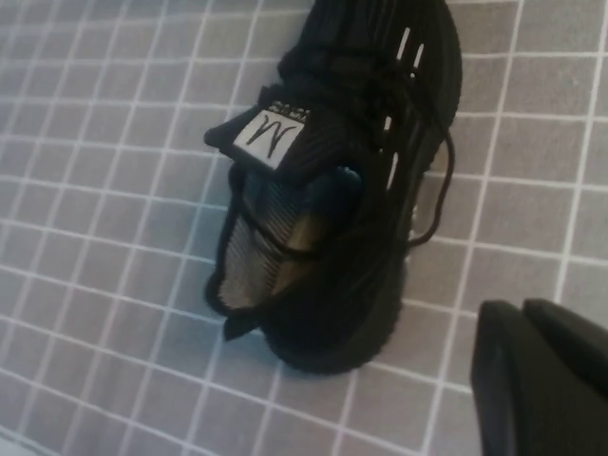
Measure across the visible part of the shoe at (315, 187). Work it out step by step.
True size ~ 12.9 cm
Opposite edges: (231, 187), (447, 187)
Size in the image = 447 - 231 = 216 px
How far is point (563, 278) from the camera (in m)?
0.301
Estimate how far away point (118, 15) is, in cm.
51.8
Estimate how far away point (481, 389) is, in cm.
11.1
